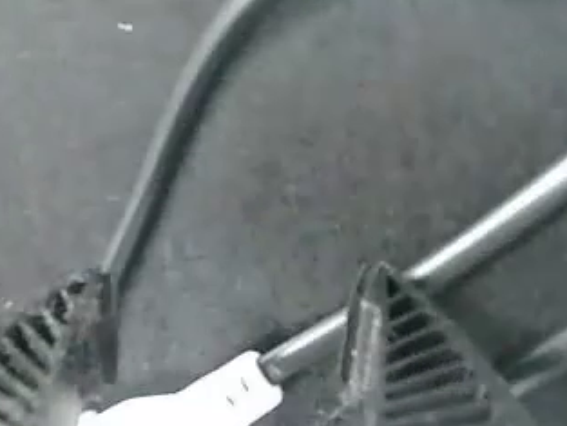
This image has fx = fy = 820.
Depth to point (263, 236), please. Round it. Tell me briefly.

The photo places point (263, 236) at a depth of 14 cm.

Is point (145, 261) in excess of 35 cm from the lens?

No

Give the depth of point (216, 294) relative to the camera. Round it. Answer in a sentence.

Seen from the camera, point (216, 294) lies at a depth of 14 cm.

Can you tell how far point (165, 207) is from the camera? Round it. Tell me briefly.

Point (165, 207) sits 15 cm from the camera.

How far away from the viewer does point (468, 107) sit? Round it. Tell me briefly.

The z-distance from the camera to point (468, 107) is 13 cm.

Estimate the camera's range to point (89, 140). Round it. Answer in a sentence.

In this image, the depth of point (89, 140) is roughly 15 cm.

